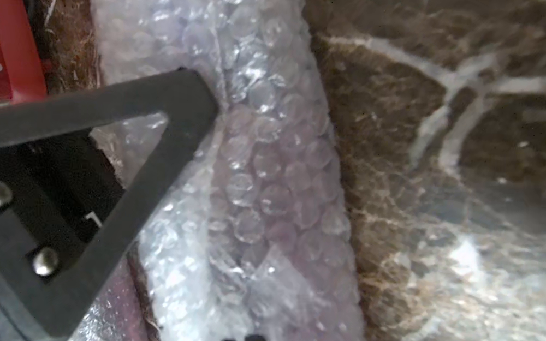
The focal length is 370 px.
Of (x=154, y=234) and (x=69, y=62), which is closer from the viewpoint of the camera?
(x=154, y=234)

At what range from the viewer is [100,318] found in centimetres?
29.5

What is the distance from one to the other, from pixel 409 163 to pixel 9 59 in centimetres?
33.7

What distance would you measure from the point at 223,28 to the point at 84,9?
198mm

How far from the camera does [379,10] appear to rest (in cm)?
10.8

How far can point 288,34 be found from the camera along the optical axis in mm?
108

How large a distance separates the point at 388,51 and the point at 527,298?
2.85 inches

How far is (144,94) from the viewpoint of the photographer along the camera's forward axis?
0.338ft

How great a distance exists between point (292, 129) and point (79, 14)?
22.6 cm

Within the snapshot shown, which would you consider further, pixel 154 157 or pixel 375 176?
pixel 375 176

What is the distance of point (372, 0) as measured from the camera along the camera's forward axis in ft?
0.357

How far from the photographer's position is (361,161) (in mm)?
128

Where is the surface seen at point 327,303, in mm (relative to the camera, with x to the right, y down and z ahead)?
(16, 39, 120)

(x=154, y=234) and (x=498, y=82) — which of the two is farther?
(x=154, y=234)

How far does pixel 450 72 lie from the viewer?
0.332ft

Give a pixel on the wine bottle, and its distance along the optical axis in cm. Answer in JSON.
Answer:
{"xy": [286, 219], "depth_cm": 11.3}

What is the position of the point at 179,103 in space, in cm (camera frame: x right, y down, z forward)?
(-2.8, -1.9, 10.6)

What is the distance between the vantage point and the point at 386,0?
0.349 feet
